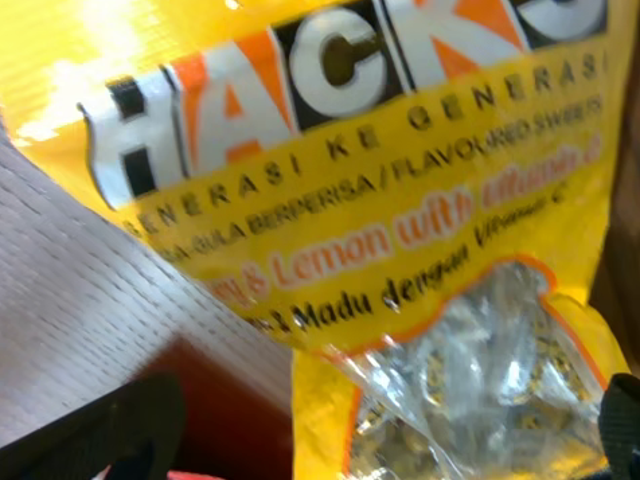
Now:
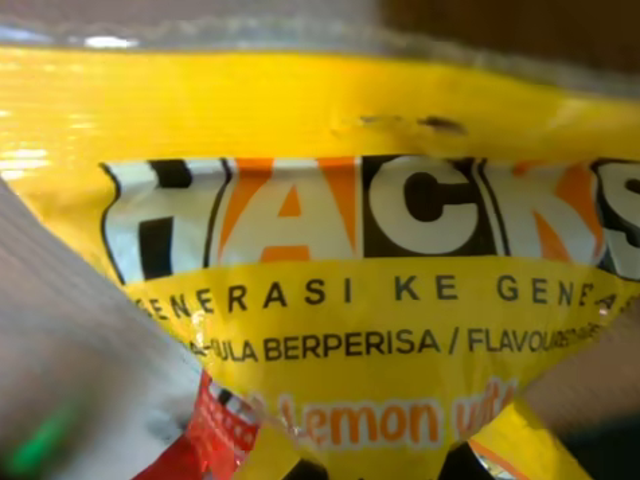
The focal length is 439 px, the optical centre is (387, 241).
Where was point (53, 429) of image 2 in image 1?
out of view
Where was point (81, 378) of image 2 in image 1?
out of view
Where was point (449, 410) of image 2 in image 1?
moved
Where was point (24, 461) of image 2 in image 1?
out of view
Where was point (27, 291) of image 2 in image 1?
out of view
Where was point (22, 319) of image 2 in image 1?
out of view
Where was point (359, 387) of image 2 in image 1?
moved
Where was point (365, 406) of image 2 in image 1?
moved
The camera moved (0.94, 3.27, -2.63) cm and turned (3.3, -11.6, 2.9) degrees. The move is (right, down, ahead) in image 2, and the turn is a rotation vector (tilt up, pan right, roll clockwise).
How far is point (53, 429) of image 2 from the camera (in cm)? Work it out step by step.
Match in image 1: out of view, so can't triangulate
Depth by eye ~ 24.8 cm
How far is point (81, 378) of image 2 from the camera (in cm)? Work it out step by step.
Match in image 1: out of view, so can't triangulate
Depth by eye ~ 22.1 cm
